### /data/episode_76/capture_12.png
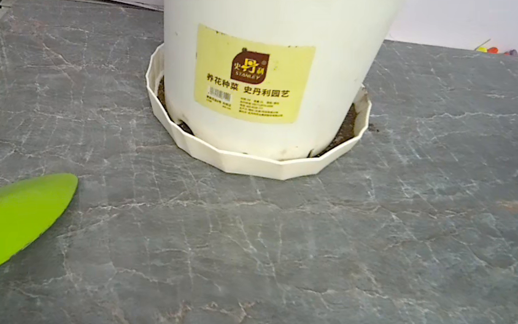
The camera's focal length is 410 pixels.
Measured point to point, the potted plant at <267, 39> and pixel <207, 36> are 3.3 cm apart.
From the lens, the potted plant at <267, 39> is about 21.5 cm away.
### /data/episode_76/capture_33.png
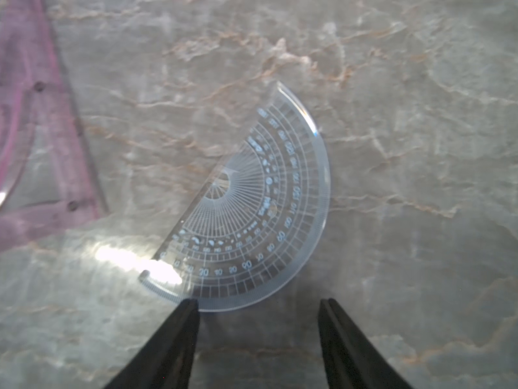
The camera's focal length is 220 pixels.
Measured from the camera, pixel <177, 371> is 7.7 cm away.
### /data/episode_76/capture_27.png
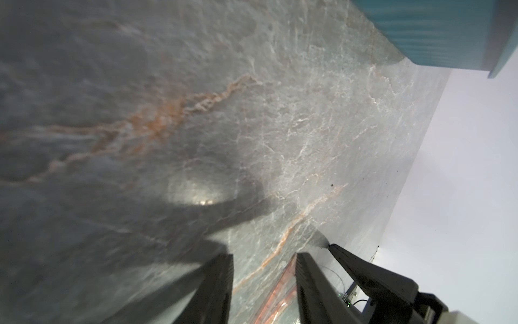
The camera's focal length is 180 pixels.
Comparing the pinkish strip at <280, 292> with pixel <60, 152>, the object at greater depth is the pinkish strip at <280, 292>.
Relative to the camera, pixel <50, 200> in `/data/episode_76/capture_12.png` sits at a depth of 21.2 cm.
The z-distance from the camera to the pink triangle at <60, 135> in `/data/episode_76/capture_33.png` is 9.5 cm.
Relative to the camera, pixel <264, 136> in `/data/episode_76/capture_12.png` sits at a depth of 26.2 cm.
